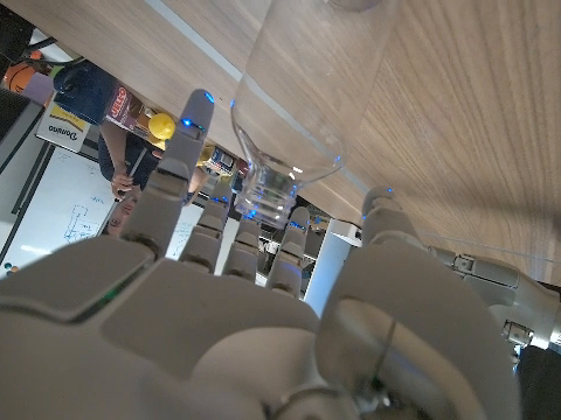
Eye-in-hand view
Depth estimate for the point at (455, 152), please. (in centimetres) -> 26
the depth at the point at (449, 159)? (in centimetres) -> 27
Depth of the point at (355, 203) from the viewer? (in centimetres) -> 61
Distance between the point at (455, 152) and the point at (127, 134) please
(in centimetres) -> 143
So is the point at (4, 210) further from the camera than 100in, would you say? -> Nope.
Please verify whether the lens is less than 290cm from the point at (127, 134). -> Yep.
